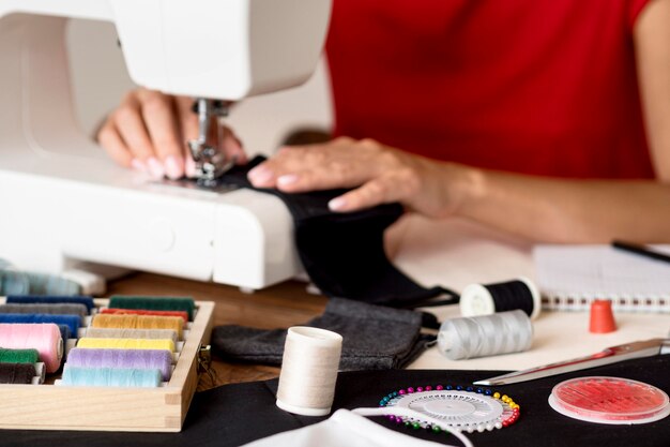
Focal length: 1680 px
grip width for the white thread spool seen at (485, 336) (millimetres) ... 26
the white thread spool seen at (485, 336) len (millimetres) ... 62
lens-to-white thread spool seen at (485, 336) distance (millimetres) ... 1085
